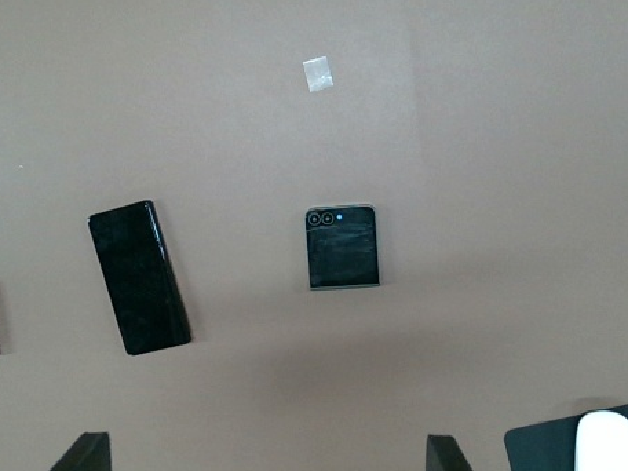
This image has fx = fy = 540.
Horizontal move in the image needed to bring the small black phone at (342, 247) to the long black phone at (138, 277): left.
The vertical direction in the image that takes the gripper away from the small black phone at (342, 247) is down.
